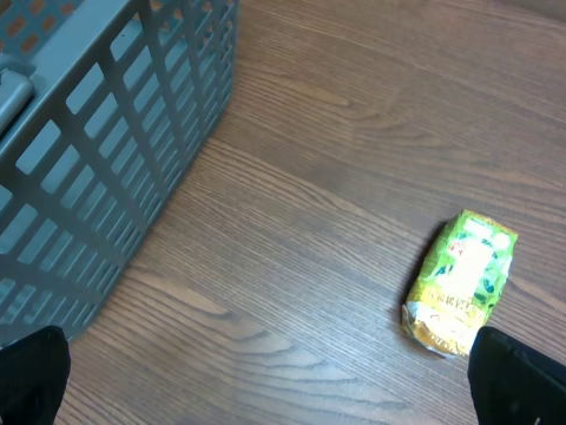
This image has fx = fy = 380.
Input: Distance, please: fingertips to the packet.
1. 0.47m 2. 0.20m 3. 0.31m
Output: 3.
